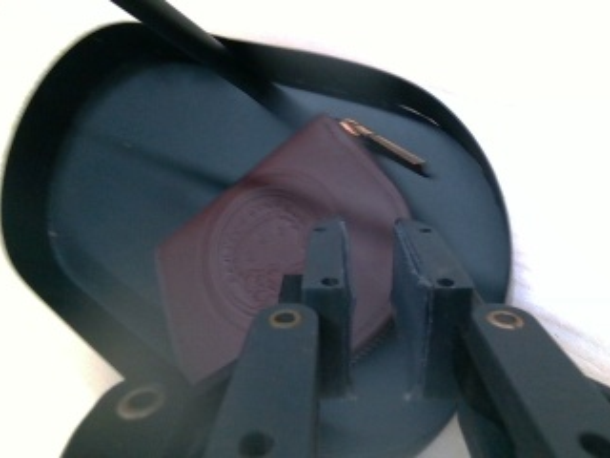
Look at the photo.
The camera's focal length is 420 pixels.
| dist the surface at <504, 79> to the surface at <23, 56> | 36 cm |
| 3D distance between the surface at <492, 23> and the surface at <20, 357> | 31 cm |
| larger camera distance the surface at <20, 357> or the surface at <380, 20> | The surface at <20, 357> |
| the surface at <504, 79> range from camera | 15 cm |
| sensor-to-surface at <23, 56> distance | 34 cm |
| Euclidean distance the surface at <508, 275> to the surface at <380, 20> | 13 cm |
